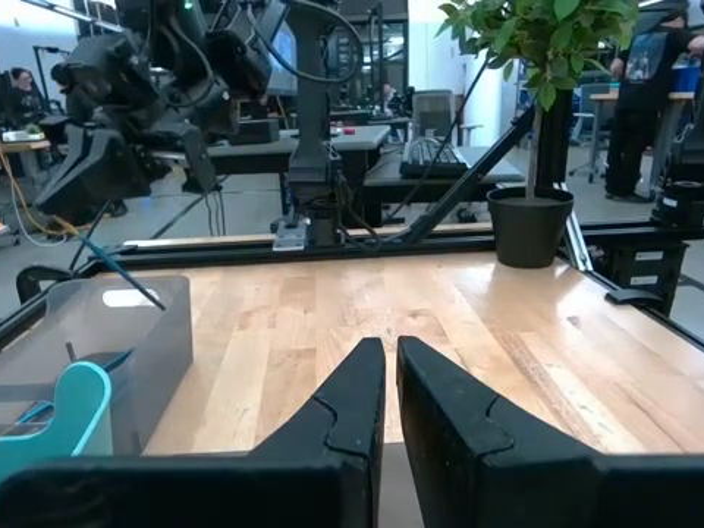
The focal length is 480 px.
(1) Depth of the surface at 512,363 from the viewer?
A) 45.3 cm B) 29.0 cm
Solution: A
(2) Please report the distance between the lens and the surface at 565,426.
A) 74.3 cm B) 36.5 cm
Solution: B
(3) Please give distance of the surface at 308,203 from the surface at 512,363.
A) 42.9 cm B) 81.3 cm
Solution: A
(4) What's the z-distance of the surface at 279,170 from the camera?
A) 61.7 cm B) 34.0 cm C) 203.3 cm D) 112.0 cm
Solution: D
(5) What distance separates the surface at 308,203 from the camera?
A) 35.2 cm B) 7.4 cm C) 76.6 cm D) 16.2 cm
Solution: C
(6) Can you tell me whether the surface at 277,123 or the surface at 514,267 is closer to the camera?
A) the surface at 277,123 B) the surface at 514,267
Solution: B
